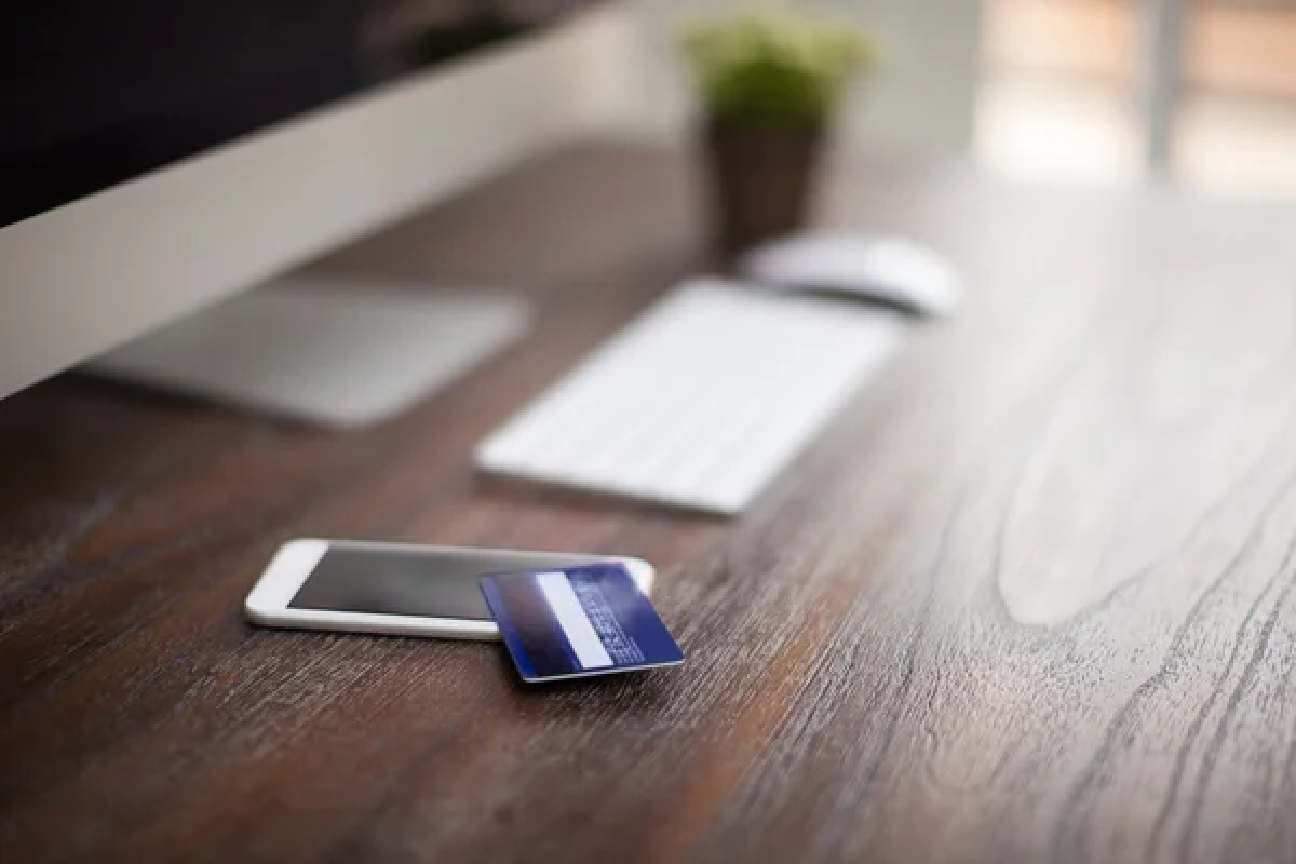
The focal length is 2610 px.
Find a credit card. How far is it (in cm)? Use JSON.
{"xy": [577, 623], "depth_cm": 98.8}
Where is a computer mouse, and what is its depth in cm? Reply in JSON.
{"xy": [858, 271], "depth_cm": 132.4}
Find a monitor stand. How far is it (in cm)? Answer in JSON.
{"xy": [322, 348], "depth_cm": 125.7}
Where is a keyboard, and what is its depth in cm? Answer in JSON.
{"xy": [698, 396], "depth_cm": 119.7}
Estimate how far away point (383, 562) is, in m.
1.03
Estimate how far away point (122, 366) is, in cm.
122.7
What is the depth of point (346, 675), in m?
0.97
